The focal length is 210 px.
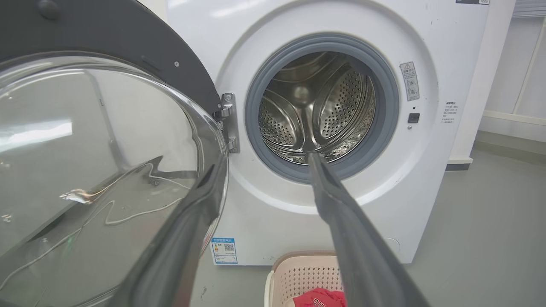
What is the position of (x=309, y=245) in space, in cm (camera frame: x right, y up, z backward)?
(11.2, -27.9, -59.7)

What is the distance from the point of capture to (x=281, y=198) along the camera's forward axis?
557 mm

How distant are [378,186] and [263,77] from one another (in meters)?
0.387

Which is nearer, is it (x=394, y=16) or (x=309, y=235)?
(x=394, y=16)

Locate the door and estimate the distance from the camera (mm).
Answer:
[98,170], 245 mm

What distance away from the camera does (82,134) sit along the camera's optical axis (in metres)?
0.222

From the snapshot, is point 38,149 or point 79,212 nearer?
point 38,149

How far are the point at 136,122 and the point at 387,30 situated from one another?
45.4 cm

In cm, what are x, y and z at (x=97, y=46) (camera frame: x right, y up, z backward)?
(-19.1, 11.3, -22.6)

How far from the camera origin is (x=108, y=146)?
0.809ft

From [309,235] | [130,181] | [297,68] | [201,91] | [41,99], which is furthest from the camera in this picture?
[297,68]

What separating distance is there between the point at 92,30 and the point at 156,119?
11.4 cm

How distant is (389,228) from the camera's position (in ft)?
1.853

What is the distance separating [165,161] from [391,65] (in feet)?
1.493

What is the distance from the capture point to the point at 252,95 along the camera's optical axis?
0.459 m

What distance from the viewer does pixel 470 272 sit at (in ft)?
1.984

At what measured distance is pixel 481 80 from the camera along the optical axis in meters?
0.930

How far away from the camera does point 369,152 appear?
50.1 cm
